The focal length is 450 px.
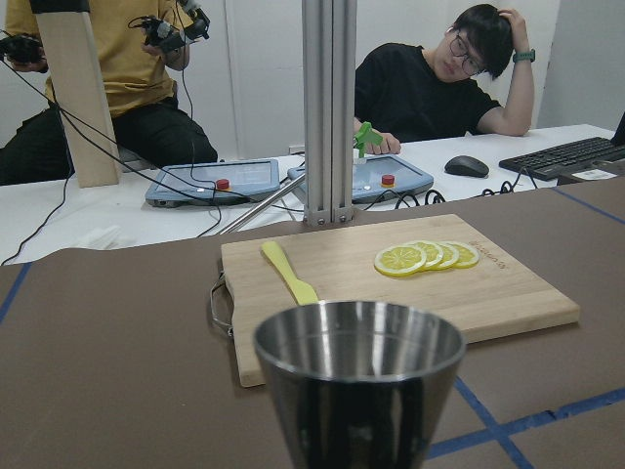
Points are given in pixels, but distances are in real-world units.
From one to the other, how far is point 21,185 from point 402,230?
3.382 ft

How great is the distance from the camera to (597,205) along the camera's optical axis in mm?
703

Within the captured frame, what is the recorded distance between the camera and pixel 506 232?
0.626 m

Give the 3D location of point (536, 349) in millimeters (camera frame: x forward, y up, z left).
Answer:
(411, -102, -202)

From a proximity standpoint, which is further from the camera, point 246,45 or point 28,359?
point 246,45

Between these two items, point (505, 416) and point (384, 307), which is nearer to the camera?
point (384, 307)

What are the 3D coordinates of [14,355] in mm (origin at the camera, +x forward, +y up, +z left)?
(419, -110, 277)

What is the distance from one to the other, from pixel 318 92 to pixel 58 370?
41.0 cm

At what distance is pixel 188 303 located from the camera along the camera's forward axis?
1.596ft

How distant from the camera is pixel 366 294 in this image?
0.462 meters

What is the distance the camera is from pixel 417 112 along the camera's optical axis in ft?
4.975

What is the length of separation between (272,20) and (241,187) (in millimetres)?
1606

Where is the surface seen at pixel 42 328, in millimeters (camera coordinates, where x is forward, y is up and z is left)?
(452, -92, 270)

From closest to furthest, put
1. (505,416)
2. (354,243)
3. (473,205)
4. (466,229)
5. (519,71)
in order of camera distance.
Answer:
(505,416), (354,243), (466,229), (473,205), (519,71)

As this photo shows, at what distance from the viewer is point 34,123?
1330mm

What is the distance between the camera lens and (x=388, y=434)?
0.342ft

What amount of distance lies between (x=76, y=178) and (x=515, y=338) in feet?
3.744

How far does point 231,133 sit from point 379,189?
1651 millimetres

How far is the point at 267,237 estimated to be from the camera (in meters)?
0.608

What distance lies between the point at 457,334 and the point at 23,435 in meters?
0.352

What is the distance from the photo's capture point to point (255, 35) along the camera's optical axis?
229.0cm

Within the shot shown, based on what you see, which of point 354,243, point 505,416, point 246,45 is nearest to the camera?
point 505,416
